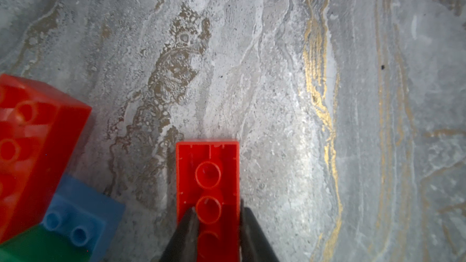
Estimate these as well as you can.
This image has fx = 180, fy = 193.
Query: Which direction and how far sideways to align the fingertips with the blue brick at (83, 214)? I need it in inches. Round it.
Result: 3 in to the left
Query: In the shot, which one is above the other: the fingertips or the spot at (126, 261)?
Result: the fingertips
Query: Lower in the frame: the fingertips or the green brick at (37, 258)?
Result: the green brick at (37, 258)
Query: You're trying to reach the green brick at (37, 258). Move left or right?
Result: left
